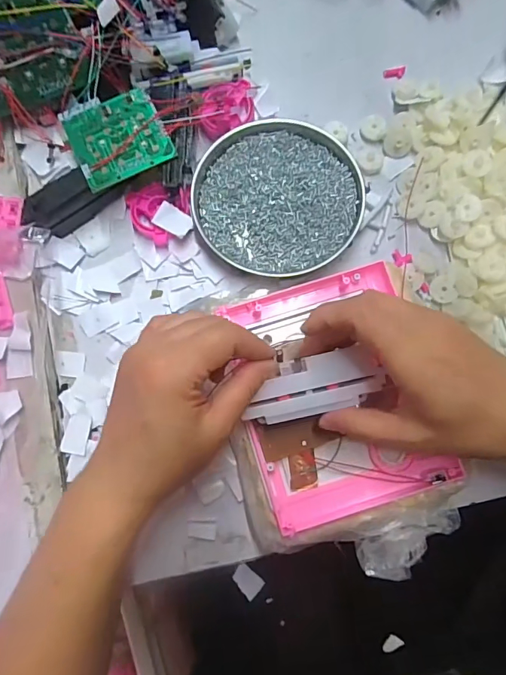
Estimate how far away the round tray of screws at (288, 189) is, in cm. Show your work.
Endpoints: (190, 195), (365, 195)
True size ≈ 14.6 cm
Size in pixels = 365 - 190 = 175 px
Focal length ≈ 440 px
Distance from the camera = focal length · true size / size in pixels = 440 · 14.6 / 175 = 36.7 cm
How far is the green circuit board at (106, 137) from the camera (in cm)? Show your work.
Endpoints: (75, 159), (161, 121)
True size ≈ 7.5 cm
Size in pixels = √((161 - 75)² + (159 - 121)²) = 94 px
Distance from the camera = focal length · true size / size in pixels = 440 · 7.5 / 94 = 35.1 cm
